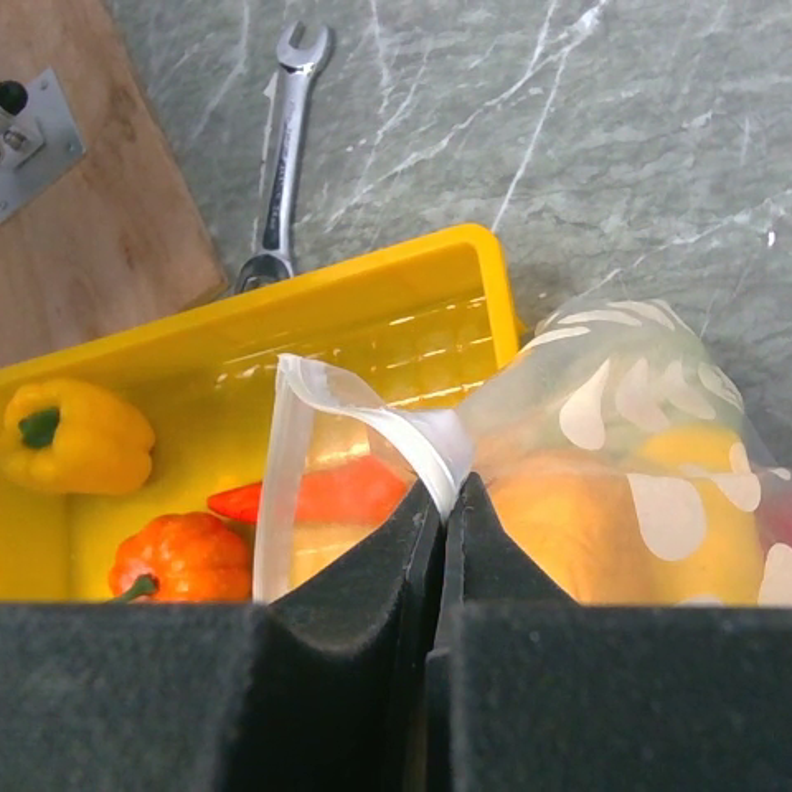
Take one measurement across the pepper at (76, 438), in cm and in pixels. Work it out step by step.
Real span ≈ 6.7 cm
Edges: (70, 492), (84, 381)
Apparent span = sqrt((84 - 70)^2 + (492 - 381)^2) = 112 px
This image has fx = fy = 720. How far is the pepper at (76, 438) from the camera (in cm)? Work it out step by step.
Distance from the camera = focal length * real span / apparent span = 720 * 6.7 / 112 = 43.1 cm
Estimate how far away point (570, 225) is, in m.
0.43
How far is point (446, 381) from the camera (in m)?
0.43
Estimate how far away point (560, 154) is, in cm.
43.9
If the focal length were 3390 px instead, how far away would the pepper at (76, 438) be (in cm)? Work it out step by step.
Distance from the camera = focal length * real span / apparent span = 3390 * 6.7 / 112 = 202.8 cm
